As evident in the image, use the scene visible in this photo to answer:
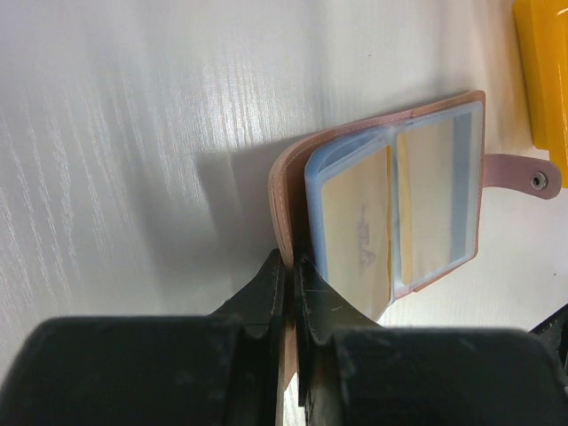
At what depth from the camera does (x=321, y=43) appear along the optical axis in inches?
5.31

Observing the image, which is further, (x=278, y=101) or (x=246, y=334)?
(x=278, y=101)

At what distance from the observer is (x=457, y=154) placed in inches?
7.13

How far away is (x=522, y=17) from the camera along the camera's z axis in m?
0.186

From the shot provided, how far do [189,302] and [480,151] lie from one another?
17.0 centimetres

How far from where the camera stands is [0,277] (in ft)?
0.327

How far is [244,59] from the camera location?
0.121m

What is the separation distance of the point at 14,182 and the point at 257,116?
0.078m

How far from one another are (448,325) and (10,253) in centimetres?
11.7

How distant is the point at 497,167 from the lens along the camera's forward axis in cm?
20.3

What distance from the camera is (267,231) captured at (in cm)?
14.3

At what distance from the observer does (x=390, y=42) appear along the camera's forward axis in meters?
0.153

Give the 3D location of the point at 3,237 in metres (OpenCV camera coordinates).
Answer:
(-0.081, 0.007, 0.098)

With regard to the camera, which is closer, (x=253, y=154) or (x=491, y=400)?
(x=491, y=400)

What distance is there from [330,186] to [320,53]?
5.5 centimetres

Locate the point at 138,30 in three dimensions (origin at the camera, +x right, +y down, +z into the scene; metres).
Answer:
(-0.045, -0.054, 0.102)

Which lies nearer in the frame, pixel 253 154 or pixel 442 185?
pixel 253 154

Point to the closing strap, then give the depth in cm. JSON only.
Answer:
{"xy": [524, 175], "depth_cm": 19.0}
